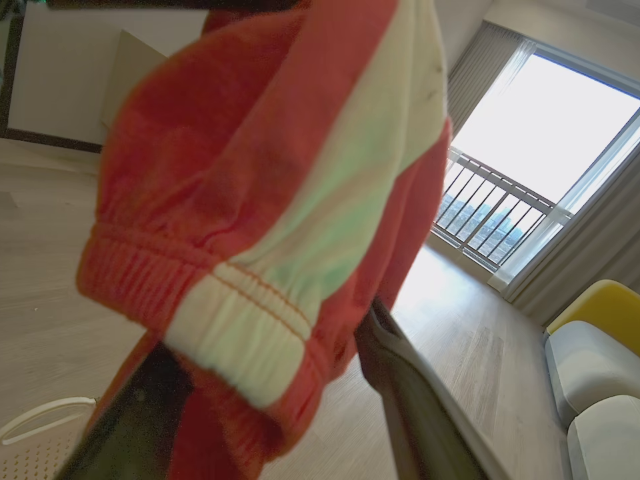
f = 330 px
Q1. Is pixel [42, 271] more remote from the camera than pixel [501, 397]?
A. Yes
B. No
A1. B. No

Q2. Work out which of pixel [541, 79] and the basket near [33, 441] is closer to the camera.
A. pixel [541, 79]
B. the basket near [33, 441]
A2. B. the basket near [33, 441]

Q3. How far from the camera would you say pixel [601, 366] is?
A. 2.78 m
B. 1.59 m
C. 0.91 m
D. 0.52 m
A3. B. 1.59 m

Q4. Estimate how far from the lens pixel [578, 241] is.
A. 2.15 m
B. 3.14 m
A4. B. 3.14 m

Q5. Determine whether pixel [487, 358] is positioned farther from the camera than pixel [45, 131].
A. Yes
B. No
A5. A. Yes

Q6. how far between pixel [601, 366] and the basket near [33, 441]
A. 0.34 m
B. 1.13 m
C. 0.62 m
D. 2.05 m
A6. D. 2.05 m

